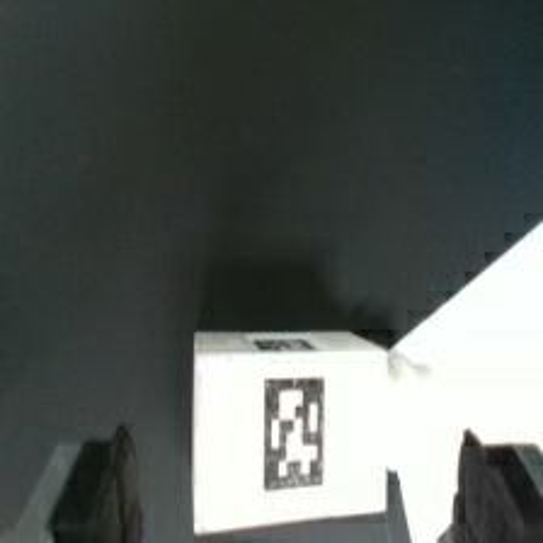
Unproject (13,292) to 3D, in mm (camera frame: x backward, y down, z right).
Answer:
(-129, 5, -88)

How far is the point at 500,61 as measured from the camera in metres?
0.173

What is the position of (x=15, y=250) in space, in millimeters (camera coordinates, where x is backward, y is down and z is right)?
(-129, -3, -87)

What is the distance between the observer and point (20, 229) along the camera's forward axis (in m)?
0.129

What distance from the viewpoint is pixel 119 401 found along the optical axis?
13.7cm

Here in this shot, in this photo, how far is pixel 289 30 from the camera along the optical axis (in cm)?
15.1

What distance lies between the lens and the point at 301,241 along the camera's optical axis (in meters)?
0.152

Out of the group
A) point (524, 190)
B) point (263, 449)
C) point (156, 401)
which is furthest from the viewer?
point (524, 190)

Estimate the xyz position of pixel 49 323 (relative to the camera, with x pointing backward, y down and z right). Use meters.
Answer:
(-0.132, 0.011, -0.077)

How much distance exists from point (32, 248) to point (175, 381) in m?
0.054

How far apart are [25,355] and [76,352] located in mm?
16

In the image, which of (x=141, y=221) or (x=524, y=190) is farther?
(x=524, y=190)

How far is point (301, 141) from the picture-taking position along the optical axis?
0.499ft

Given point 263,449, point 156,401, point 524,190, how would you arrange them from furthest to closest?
point 524,190 > point 156,401 > point 263,449

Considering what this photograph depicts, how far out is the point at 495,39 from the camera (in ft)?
0.565

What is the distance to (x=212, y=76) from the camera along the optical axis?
144 mm

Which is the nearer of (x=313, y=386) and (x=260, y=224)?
(x=313, y=386)

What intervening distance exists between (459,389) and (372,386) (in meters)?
0.065

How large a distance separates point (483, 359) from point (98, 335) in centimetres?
15.9

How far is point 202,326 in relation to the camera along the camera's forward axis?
0.143m

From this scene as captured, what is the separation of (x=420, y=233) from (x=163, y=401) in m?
0.112

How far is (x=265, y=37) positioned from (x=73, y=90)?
6.9 centimetres

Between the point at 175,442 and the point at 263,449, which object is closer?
the point at 263,449
